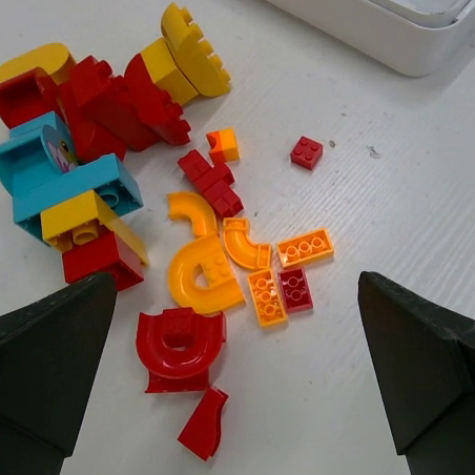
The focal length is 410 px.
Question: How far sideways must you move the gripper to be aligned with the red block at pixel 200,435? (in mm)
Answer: It's 20 mm left.

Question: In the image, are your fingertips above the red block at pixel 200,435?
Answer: Yes.

